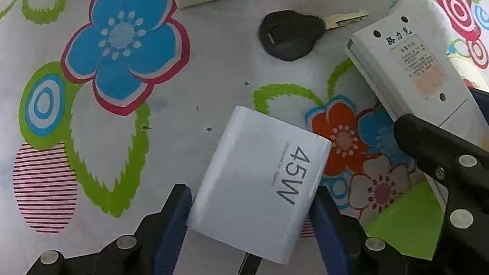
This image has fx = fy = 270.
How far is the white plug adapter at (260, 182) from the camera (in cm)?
10.8
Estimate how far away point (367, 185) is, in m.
0.14
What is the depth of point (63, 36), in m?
0.15
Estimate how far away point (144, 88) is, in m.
0.14
